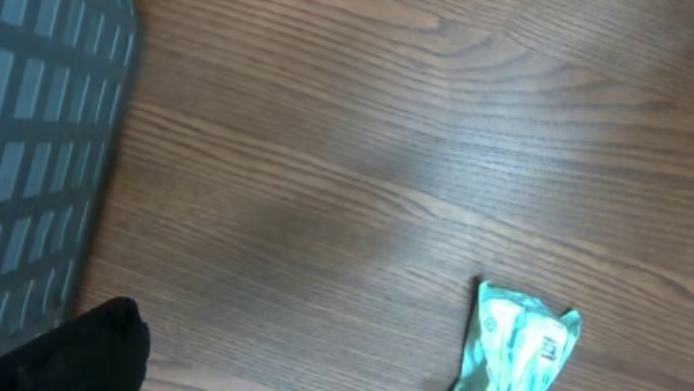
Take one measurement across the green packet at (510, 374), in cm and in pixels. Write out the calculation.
Real span ≈ 5.9 cm
Endpoints: (463, 359), (548, 386)
Apparent span = √((548 − 463)² + (386 − 359)²) = 89 px
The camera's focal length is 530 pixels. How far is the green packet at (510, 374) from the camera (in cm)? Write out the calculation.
Distance from the camera = focal length × real span / apparent span = 530 × 5.9 / 89 = 35.1 cm
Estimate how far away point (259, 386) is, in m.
0.365
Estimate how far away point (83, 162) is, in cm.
29.2
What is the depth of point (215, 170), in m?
0.365
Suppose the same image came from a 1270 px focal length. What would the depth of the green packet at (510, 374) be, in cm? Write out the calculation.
Distance from the camera = focal length × real span / apparent span = 1270 × 5.9 / 89 = 84.2 cm
